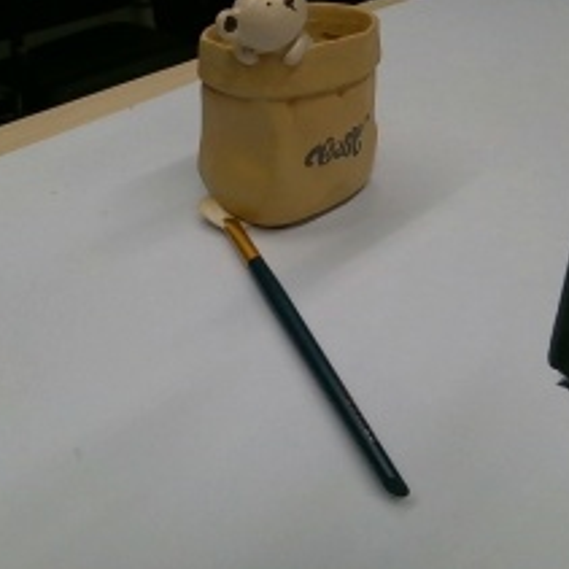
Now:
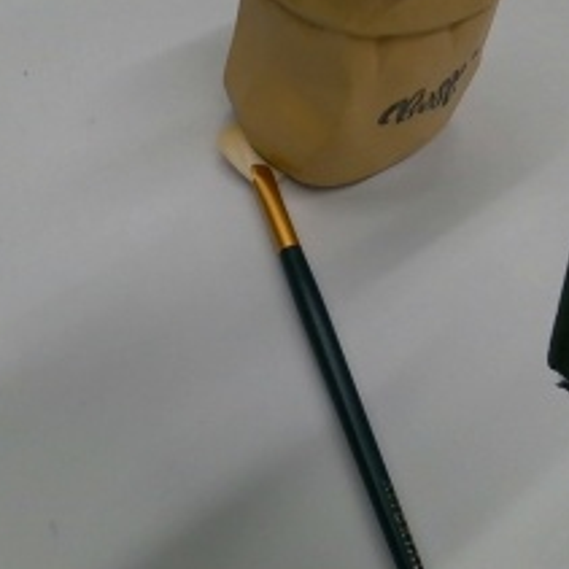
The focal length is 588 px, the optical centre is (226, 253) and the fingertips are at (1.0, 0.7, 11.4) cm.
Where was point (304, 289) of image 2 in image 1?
[272, 286]
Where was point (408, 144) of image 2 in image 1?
[339, 191]
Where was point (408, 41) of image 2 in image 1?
[309, 101]
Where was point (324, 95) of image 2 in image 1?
[261, 147]
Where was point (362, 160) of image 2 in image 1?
[303, 199]
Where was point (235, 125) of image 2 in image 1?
[210, 196]
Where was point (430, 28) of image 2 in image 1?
[321, 89]
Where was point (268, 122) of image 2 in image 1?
[229, 183]
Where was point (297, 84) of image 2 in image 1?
[243, 145]
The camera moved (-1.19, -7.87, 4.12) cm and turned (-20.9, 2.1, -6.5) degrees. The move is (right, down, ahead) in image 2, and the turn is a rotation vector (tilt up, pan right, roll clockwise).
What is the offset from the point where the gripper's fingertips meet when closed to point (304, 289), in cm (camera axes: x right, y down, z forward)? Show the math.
In image 1: (272, 286)
Lens distortion: small
Corrected for the turn = (272, 286) rotated by (20.9, -2.1, 6.5) degrees = (260, 70)
Parallax in y = 70 - 289 = -219 px
Pixels from centre = 70 - 253 = -183 px
Depth = (focal length × move down - pixels from centre × move ahead) / parallax = (588 × (-7.87) - (-183) × 4.12) / (-219) = (-4627.56 - (-753.96)) / (-219) = -3873.6 / (-219) = 17.7 cm
Right of the camera = (x - centre x) × depth / focal length = (304 - 226) × 17.7 / 588 = 2.3 cm
Down from the camera = (y - centre y) × depth / focal length = (289 - 253) × 17.7 / 588 = 1.1 cm
Offset = (right, down, depth) - fingertips = (2.3, 1.1, 17.7) - (1.0, 0.7, 11.4) = (1.3, 0.4, 6.3) cm
Between the fingers? no
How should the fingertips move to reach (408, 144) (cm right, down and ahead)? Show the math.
In image 1: (339, 191)
Lens distortion: small
Corrected for the turn = (339, 191) rotated by (20.9, -2.1, 6.5) degrees = (348, -29)
Parallax in y = -29 - 144 = -173 px
Pixels from centre = -29 - 253 = -282 px
Depth = (focal length × move down - pixels from centre × move ahead) / parallax = (588 × (-7.87) - (-282) × 4.12) / (-173) = (-4627.56 - (-1161.84)) / (-173) = -3465.72 / (-173) = 20.0 cm
Right of the camera = (x - centre x) × depth / focal length = (408 - 226) × 20.0 / 588 = 6.2 cm
Down from the camera = (y - centre y) × depth / focal length = (144 - 253) × 20.0 / 588 = -3.7 cm
Offset = (right, down, depth) - fingertips = (6.2, -3.7, 20.0) - (1.0, 0.7, 11.4) = (5.2, -4.4, 8.6) cm
Between the fingers? no
